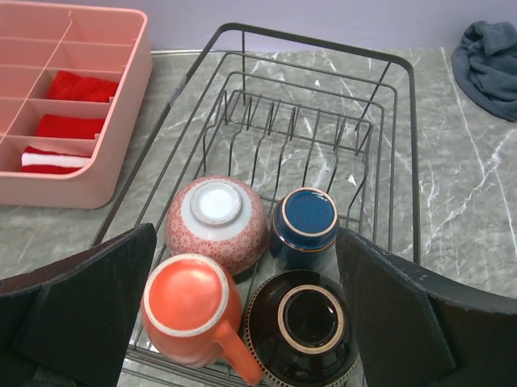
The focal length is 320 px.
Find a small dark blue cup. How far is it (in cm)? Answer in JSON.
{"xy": [304, 222], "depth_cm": 27.7}
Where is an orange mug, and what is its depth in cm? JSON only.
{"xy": [191, 300], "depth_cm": 21.3}
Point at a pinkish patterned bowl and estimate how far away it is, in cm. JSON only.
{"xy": [216, 217], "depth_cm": 29.9}
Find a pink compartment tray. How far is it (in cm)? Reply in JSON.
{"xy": [98, 42], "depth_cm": 48.6}
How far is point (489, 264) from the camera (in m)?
0.377
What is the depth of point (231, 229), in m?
0.302
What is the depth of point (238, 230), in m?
0.305
